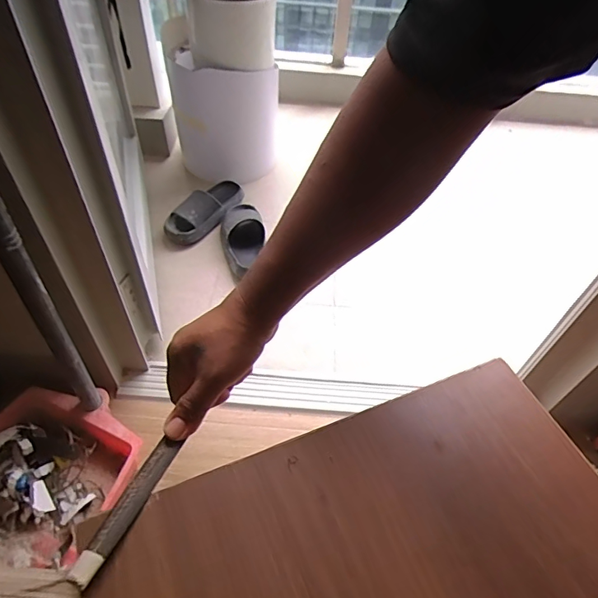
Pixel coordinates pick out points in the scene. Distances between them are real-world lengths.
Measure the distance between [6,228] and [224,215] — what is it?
29.52 inches

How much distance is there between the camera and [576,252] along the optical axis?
1839mm

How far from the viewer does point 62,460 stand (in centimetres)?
71.3

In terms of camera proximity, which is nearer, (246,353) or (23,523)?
(246,353)

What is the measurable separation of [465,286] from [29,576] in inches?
74.16

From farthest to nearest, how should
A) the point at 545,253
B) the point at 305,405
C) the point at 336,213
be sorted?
the point at 545,253 > the point at 305,405 > the point at 336,213

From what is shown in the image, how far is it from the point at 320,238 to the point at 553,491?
0.268 meters

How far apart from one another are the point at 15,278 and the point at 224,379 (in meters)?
0.325

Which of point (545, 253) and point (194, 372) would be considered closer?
point (194, 372)

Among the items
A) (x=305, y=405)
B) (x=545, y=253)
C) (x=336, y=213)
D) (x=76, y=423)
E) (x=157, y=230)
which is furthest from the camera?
(x=545, y=253)

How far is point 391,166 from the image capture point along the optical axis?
0.328 m

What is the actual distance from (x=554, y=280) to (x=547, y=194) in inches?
14.58

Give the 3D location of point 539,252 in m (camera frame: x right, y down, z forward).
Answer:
(1.014, -0.197, 1.862)

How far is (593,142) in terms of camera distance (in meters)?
1.666

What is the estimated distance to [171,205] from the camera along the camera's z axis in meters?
1.287

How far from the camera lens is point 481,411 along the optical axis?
1.217 feet

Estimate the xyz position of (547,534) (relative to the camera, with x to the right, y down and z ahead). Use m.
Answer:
(0.182, 0.172, 0.323)

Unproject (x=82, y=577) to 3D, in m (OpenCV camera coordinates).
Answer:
(-0.136, 0.175, 0.277)

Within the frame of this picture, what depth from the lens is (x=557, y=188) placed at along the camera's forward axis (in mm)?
1757

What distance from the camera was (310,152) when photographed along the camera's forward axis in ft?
5.770

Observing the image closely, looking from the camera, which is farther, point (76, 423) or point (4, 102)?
point (76, 423)

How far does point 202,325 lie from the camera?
0.375 meters

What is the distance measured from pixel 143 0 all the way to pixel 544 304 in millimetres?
1818
